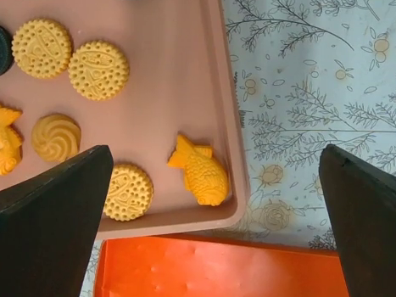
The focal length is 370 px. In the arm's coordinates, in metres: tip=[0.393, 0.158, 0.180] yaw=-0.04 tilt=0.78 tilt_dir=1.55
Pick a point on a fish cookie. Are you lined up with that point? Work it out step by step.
Fish cookie: pixel (200, 170)
Spot straight below the gripper: (220, 112)
Error right in the picture ≈ -0.016 m
Error up in the picture ≈ -0.046 m
Picture right, in the arm's axes = (cos(yaw), sin(yaw)) = (cos(-0.04), sin(-0.04)) = (0.999, -0.040)
Picture up, in the arm's axes = (-sin(yaw), cos(yaw)) = (0.040, 0.999)
Move = error right × picture right + error up × picture up = -0.016 × (0.999, -0.040) + (-0.046) × (0.040, 0.999) = (-0.018, -0.045) m
New position = tip + move = (0.393, 0.158) + (-0.018, -0.045) = (0.375, 0.113) m
Length of the move = √((-0.018)² + (-0.045)²) = 0.048 m
Lined up (within 0.02 m)? 0.048 ≥ 0.02, so no
